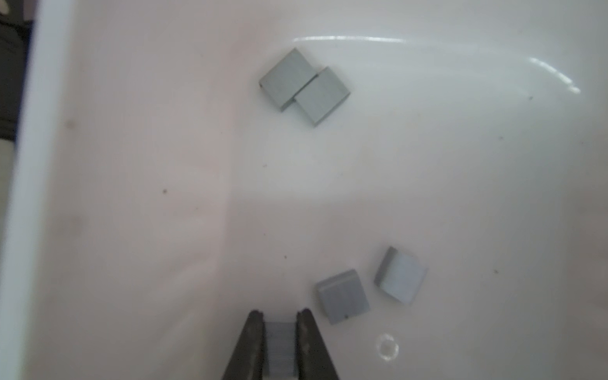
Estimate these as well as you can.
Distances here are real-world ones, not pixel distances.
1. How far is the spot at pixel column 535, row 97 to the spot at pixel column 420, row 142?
~44 millimeters
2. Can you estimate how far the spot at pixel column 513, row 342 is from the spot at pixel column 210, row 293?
Estimated: 112 millimeters.
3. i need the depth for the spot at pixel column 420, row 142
It's about 102 millimeters away.
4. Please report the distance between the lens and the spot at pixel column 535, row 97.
Roughly 103 millimeters from the viewpoint.
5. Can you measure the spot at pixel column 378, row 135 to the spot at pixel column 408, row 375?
It comes to 83 millimeters.
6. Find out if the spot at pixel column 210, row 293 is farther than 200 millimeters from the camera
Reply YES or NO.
NO
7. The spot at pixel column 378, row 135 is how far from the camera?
101 millimeters or so.
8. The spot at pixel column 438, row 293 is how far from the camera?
It's 103 millimeters away.
